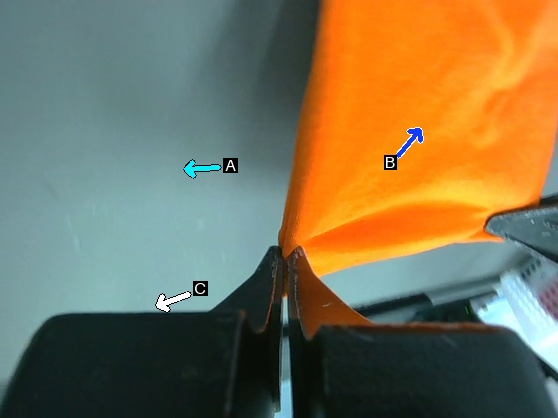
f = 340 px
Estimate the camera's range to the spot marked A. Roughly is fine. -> 17cm
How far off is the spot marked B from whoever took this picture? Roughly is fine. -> 18cm
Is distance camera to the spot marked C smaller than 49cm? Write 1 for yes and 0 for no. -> 1
